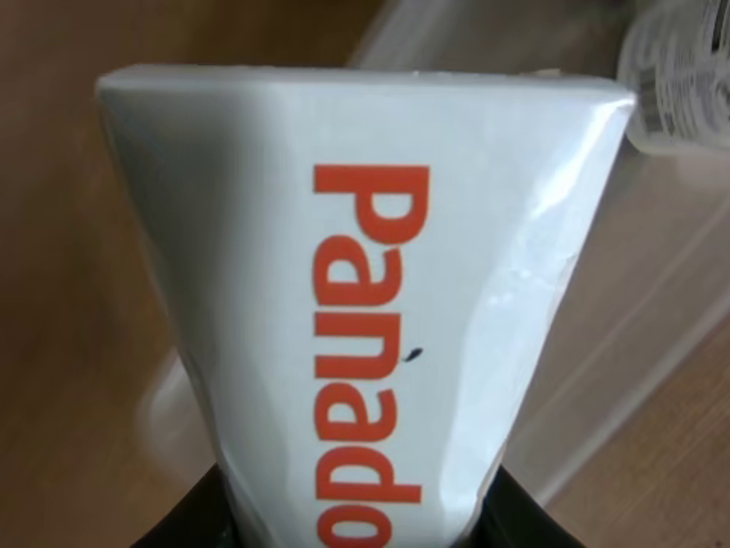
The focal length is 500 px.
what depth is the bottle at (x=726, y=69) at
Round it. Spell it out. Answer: Fifteen centimetres.
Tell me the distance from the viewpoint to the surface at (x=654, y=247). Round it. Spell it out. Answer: Twenty-four centimetres.
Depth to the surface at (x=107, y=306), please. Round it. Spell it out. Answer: Twenty-seven centimetres.
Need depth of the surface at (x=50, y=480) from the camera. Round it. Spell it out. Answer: Thirty centimetres.
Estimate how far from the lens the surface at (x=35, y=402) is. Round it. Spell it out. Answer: Twenty-nine centimetres.
